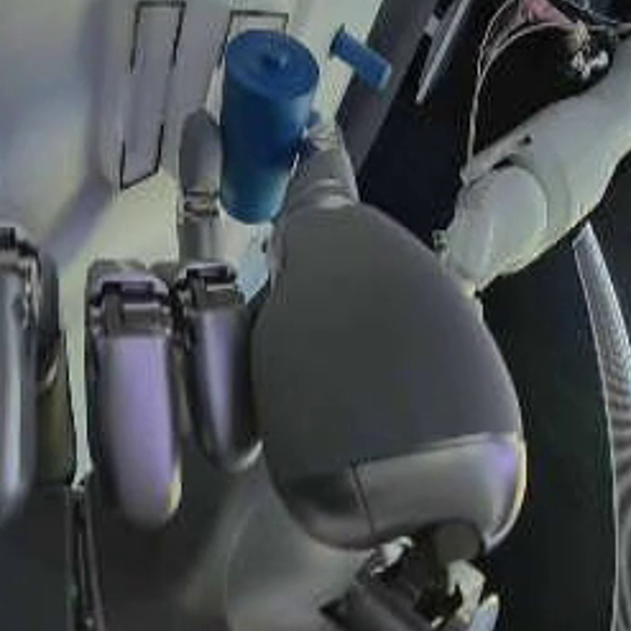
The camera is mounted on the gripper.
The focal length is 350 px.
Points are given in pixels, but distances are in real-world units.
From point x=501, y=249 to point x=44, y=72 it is 36.5 centimeters.
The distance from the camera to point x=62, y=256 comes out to 10.8 centimeters.
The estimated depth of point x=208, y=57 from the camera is 10.1 centimeters.
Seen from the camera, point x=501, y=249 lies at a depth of 31.9 centimeters.
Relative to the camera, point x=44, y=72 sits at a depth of 6.2 centimeters.
